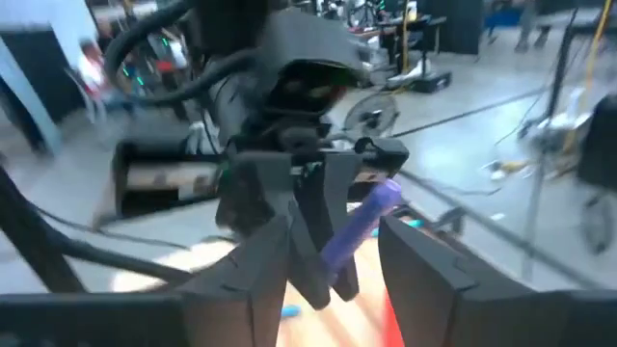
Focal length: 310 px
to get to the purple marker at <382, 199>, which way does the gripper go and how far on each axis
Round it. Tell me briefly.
Estimate: 2 centimetres right, 0 centimetres up and 2 centimetres forward.
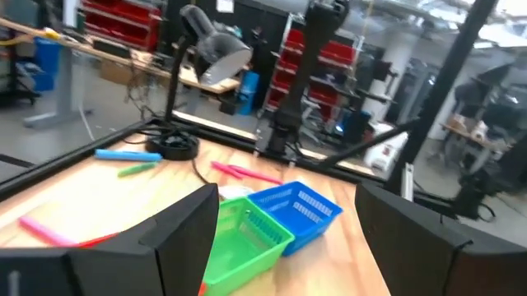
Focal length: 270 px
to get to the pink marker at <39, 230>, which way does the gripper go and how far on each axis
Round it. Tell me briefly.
Estimate: 29 centimetres left, 15 centimetres down and 18 centimetres forward.
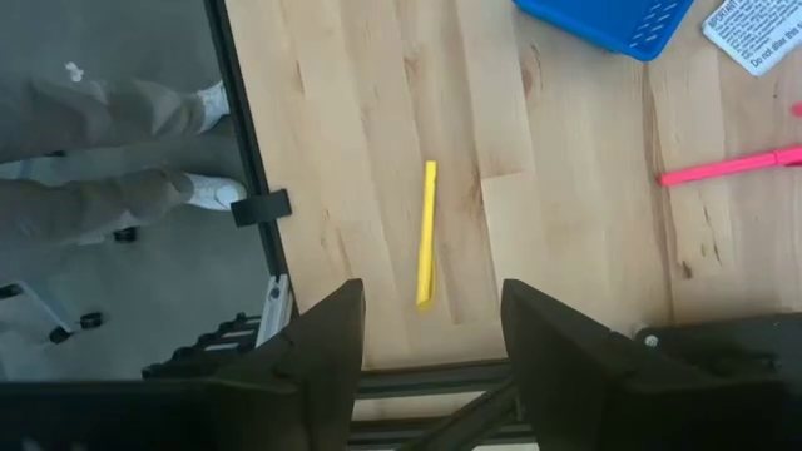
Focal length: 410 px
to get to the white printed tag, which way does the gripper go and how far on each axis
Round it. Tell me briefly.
Estimate: 24 centimetres right, 9 centimetres up and 23 centimetres forward.
